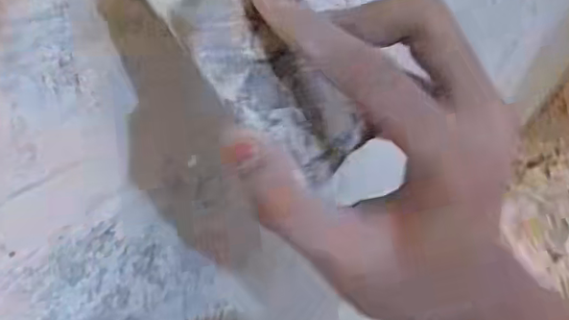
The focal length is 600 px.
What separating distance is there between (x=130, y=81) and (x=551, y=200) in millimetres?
696

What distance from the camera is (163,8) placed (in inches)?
6.78

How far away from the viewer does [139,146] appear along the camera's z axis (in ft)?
0.802

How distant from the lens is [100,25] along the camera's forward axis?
19.8cm

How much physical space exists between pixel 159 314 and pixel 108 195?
114 millimetres

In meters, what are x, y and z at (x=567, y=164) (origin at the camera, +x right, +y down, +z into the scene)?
(0.398, 0.007, 0.803)

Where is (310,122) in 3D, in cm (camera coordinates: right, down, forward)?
(1.0, -1.4, 21.3)

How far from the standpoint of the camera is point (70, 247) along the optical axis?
0.250 meters

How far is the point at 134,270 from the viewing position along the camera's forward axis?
293mm

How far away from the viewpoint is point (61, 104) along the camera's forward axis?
0.205 meters

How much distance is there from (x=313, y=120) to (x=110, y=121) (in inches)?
2.90

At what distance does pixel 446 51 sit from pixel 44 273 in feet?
0.566

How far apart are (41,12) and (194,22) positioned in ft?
0.140

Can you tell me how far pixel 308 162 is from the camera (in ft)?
0.695

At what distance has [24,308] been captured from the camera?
0.248 metres

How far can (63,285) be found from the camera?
10.22 inches

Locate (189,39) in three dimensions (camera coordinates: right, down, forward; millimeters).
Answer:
(-27, -36, 179)
